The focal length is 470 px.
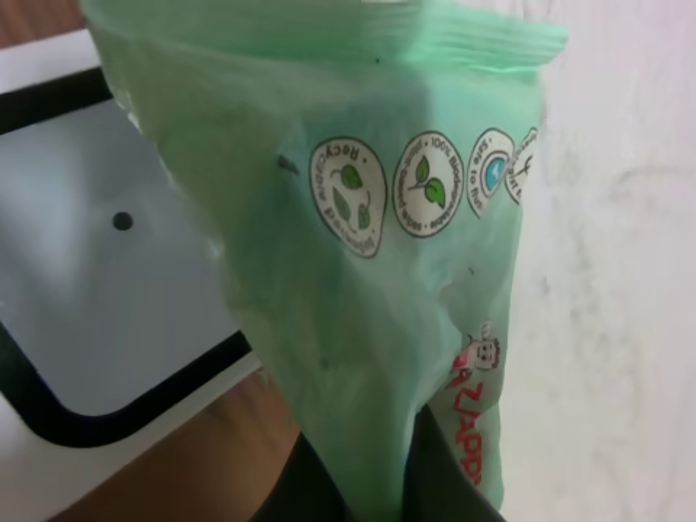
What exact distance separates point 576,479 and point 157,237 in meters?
0.233

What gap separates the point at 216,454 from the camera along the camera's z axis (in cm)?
21.3

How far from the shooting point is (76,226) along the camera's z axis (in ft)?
0.320

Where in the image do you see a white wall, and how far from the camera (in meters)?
[682, 261], 0.144 meters

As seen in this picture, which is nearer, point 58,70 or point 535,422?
point 58,70

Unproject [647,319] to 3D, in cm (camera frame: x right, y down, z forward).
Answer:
(10.5, 2.1, 16.2)

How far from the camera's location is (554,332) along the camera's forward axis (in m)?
0.183

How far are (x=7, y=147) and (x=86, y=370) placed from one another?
0.047 meters

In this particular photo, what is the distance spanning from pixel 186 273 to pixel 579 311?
138 mm

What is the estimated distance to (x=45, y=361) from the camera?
0.319ft

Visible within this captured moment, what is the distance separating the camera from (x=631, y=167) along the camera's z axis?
134 millimetres

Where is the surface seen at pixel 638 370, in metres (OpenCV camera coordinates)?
(0.111, 0.042, 0.176)

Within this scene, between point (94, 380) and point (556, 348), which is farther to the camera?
point (556, 348)

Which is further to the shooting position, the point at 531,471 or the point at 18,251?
the point at 531,471

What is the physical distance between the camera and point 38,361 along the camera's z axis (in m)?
0.097

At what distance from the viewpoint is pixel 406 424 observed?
6.9 cm

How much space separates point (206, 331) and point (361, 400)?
0.061 meters

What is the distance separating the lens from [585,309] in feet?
0.559

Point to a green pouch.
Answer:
(348, 248)
